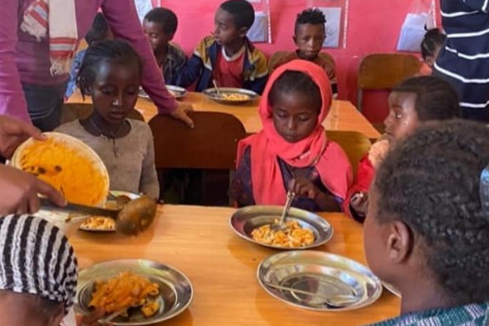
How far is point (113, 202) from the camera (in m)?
2.11
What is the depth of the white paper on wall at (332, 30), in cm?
478.1
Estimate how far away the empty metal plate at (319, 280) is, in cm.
173.7
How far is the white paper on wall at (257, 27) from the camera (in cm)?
482.0
